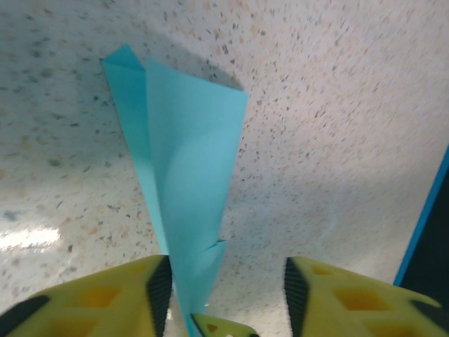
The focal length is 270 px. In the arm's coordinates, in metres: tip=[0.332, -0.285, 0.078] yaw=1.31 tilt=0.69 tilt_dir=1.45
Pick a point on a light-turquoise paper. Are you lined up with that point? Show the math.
Light-turquoise paper: pixel (181, 119)
Going straight down, the gripper lands at: (146, 196)
Gap right in the image ≈ 0.022 m
Gap up in the image ≈ 0.038 m
Image right, in the arm's axes = (cos(yaw), sin(yaw)) = (cos(1.31), sin(1.31)) = (0.258, 0.966)
Image up, in the arm's axes = (-sin(yaw), cos(yaw)) = (-0.966, 0.258)
Move = gap right × image right + gap up × image up = 0.022 × (0.258, 0.966) + 0.038 × (-0.966, 0.258) = (-0.031, 0.031) m
Goal = tip + move = (0.332, -0.285) + (-0.031, 0.031) = (0.301, -0.254) m
Distance to move = √((-0.031)² + 0.031²) = 0.044 m
Lined up (within 0.02 m)? 0.044 ≥ 0.02, so no
